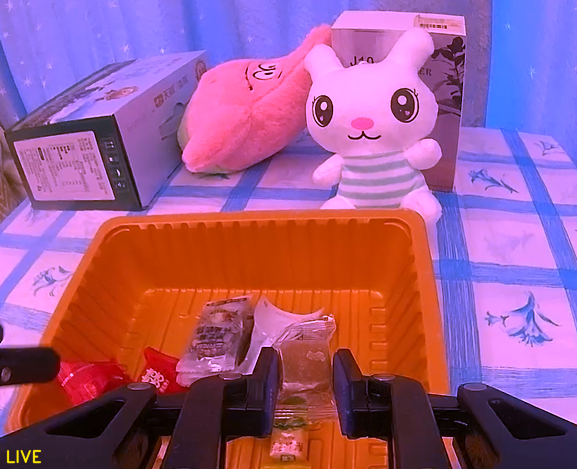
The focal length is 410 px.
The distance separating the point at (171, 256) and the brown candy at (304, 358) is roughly 23.5 centimetres.
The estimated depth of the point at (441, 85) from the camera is 36.9 centimetres.
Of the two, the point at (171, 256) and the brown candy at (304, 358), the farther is the point at (171, 256).
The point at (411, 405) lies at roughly 7.9 centimetres from the camera.
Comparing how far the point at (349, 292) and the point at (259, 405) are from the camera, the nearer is the point at (259, 405).
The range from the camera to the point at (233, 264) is 34.3 centimetres.
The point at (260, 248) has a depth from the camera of 33.2 centimetres.
